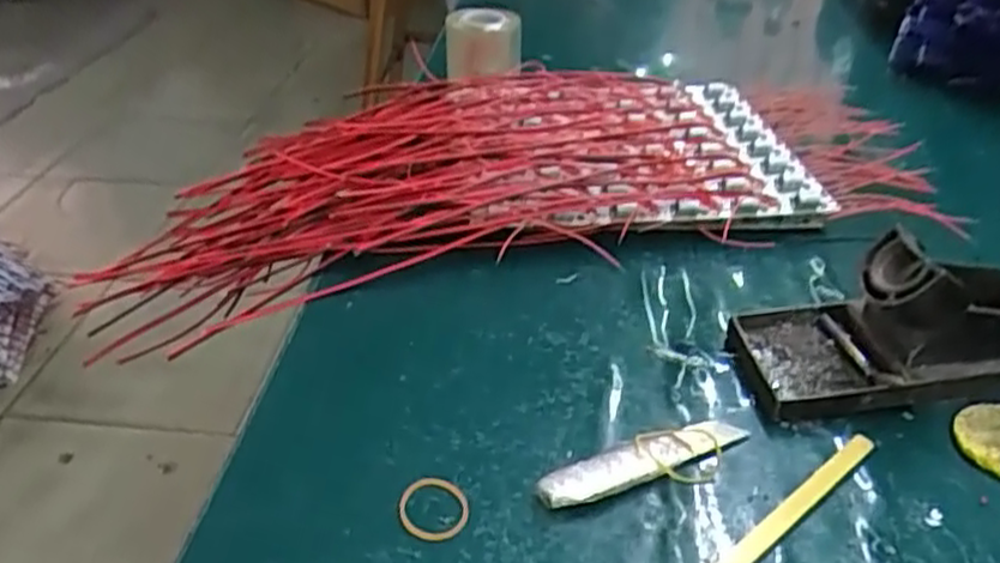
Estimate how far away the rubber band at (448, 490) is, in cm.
35.8
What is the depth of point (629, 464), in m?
0.377
